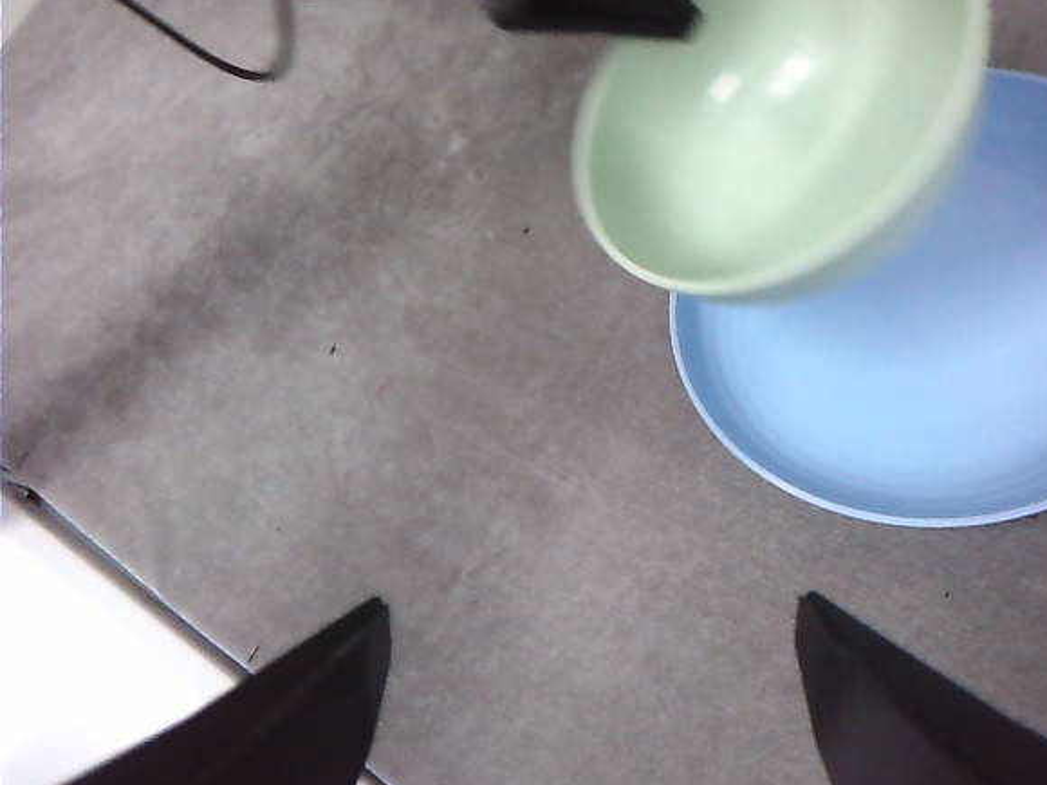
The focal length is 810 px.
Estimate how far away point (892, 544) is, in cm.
31.0
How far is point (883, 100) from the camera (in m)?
0.285
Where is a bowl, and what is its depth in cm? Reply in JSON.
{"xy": [775, 139], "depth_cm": 30.5}
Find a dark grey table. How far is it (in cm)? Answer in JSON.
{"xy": [360, 394], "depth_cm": 41.9}
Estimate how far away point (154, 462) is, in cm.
44.8
